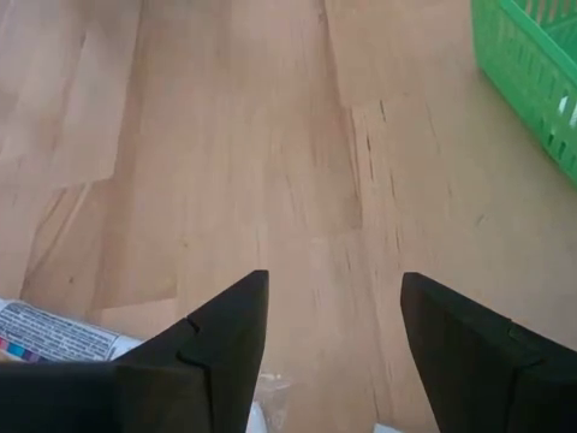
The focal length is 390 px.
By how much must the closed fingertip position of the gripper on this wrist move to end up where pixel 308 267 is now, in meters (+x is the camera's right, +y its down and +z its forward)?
(-0.006, 0.004, 0.069)

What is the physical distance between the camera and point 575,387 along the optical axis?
2.08 inches

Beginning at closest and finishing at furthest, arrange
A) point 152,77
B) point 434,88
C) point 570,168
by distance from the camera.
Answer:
point 570,168 → point 434,88 → point 152,77

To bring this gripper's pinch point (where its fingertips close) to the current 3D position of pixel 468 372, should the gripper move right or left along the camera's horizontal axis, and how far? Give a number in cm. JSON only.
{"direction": "right", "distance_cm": 2.2}

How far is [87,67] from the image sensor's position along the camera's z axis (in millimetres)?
289

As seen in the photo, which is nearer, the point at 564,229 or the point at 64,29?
the point at 564,229

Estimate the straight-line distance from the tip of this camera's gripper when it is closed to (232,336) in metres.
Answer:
0.05

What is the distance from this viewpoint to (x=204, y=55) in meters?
0.26

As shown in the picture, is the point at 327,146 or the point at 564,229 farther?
the point at 327,146

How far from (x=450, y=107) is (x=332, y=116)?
61 millimetres

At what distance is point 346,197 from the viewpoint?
0.19m

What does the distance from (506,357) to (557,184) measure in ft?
0.43

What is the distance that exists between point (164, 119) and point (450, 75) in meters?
0.17

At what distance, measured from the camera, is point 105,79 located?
0.909 ft

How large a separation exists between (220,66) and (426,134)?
13.9cm

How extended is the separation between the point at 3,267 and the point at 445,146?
24.8cm

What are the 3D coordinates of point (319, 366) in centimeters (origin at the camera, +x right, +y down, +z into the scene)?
(1.3, 6.1, 15.7)

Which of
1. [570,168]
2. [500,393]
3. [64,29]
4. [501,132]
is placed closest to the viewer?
[500,393]

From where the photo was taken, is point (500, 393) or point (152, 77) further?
point (152, 77)

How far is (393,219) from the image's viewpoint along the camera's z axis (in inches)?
6.95

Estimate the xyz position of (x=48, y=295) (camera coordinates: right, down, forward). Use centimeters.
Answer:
(-12.5, 4.1, 20.8)

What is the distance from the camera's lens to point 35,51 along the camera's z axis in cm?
31.6

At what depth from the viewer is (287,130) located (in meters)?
0.21

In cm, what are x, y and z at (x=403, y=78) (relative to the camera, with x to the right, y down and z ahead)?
(6.3, -7.5, 21.0)

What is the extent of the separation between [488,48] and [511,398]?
6.37 inches

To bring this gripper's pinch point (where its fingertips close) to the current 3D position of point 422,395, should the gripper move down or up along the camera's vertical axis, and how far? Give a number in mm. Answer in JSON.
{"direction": "down", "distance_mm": 48}

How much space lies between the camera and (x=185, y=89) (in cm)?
25.1
